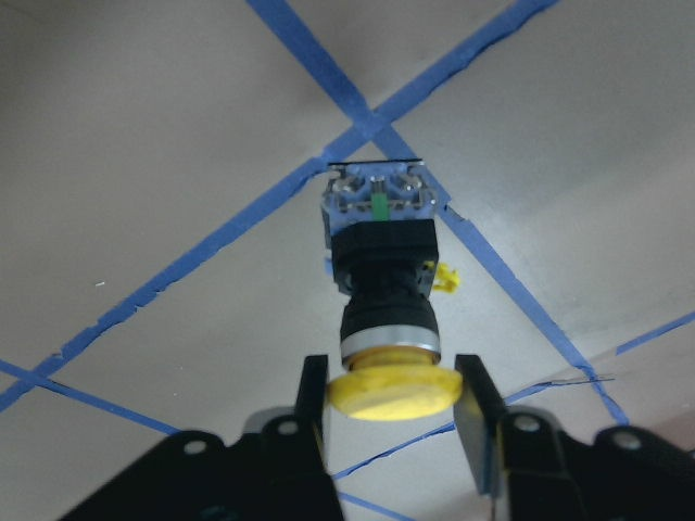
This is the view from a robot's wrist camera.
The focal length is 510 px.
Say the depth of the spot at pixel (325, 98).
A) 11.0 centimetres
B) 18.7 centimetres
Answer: B
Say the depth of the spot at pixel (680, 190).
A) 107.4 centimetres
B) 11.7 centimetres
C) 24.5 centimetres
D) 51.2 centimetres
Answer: C
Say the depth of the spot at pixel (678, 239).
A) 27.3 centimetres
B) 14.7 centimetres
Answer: A
